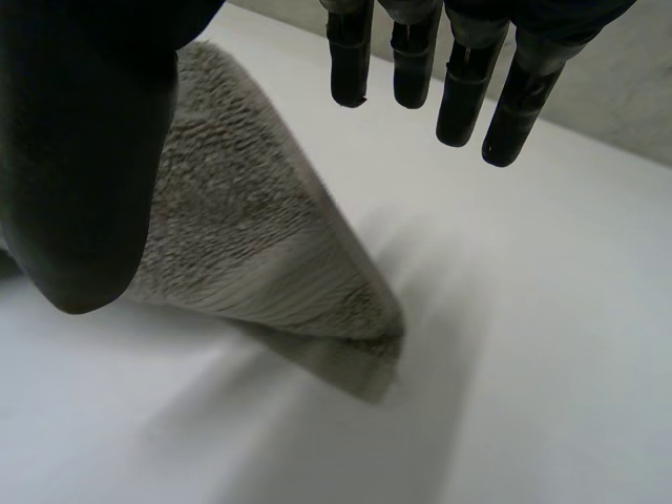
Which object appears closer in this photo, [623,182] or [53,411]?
[53,411]

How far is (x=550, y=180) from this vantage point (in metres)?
0.422

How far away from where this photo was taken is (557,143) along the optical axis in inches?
20.98

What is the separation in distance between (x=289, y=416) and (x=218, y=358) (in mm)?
40

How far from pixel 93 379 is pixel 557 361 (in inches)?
8.75

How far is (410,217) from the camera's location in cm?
30.3

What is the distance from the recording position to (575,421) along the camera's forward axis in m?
0.194

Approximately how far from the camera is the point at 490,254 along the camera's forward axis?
0.285 meters

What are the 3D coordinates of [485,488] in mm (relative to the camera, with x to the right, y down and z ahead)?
(61, 95, 162)

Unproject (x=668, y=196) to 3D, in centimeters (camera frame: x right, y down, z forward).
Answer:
(38.1, -5.9, 46.4)

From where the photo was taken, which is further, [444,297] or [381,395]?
[444,297]

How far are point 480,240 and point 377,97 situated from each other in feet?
0.954

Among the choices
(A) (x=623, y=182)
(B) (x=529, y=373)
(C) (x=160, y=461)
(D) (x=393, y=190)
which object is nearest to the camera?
(C) (x=160, y=461)

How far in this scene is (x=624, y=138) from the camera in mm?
572

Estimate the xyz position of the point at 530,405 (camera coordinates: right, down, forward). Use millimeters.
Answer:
(94, 75, 195)

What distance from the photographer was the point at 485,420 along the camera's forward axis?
18.5 centimetres

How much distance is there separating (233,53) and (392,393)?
49.1cm

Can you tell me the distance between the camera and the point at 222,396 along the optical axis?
169 millimetres

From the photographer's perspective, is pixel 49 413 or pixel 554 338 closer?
pixel 49 413

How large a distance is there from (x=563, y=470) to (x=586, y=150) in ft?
1.590

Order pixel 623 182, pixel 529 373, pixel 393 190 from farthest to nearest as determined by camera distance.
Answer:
pixel 623 182 > pixel 393 190 > pixel 529 373

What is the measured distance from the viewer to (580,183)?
433 mm

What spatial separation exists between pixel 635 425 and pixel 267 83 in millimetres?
440
